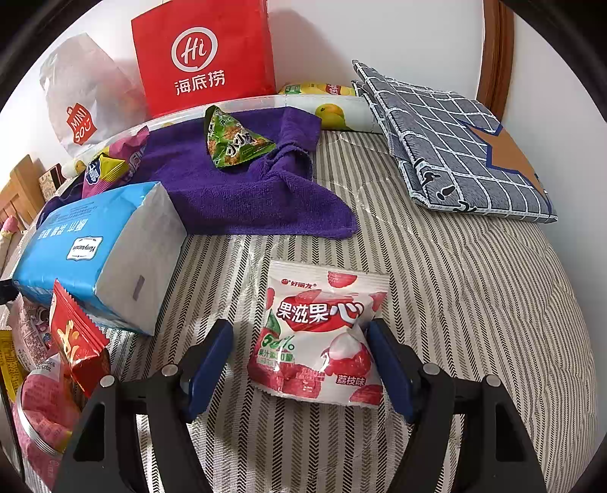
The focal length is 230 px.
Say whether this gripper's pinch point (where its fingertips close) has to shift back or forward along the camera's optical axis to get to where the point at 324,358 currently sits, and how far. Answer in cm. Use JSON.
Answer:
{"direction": "back", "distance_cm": 3.6}

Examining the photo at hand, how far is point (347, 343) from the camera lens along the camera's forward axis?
9.5 centimetres

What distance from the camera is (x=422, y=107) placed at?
10.04 inches

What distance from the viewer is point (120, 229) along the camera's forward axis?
9.3cm

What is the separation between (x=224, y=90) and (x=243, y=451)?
0.424 metres

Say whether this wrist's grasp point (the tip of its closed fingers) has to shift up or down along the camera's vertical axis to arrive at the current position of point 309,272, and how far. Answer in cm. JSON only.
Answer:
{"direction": "up", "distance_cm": 3.2}

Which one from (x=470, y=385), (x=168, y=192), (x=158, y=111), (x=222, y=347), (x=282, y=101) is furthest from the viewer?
(x=158, y=111)

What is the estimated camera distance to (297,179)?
0.487 ft

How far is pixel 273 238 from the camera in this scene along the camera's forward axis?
163mm

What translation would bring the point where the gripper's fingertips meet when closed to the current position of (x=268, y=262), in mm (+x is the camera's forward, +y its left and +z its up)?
(21, 22, 37)

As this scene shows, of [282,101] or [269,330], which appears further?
[282,101]

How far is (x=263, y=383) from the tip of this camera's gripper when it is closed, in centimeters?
4.2

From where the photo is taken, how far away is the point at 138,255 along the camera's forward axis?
0.347ft

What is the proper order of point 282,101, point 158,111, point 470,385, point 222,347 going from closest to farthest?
point 470,385 < point 222,347 < point 282,101 < point 158,111

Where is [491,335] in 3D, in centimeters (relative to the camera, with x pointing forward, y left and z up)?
(11.0, -12.6, -4.7)

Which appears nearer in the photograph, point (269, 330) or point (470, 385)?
point (470, 385)

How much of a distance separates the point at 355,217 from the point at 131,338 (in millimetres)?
179

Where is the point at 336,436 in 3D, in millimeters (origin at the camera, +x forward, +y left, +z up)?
(86, -17, -80)

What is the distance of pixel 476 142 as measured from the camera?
22.2 centimetres

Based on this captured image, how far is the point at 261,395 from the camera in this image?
0.099 m

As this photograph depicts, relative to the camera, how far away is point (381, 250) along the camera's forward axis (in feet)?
0.511

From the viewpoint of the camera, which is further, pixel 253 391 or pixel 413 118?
pixel 413 118

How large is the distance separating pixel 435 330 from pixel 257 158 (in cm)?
21.6

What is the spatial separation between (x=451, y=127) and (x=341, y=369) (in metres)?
0.338

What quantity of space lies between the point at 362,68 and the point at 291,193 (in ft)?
0.889

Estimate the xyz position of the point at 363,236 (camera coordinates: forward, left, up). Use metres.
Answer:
(0.164, -0.046, 0.020)

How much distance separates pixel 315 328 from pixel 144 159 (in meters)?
0.349
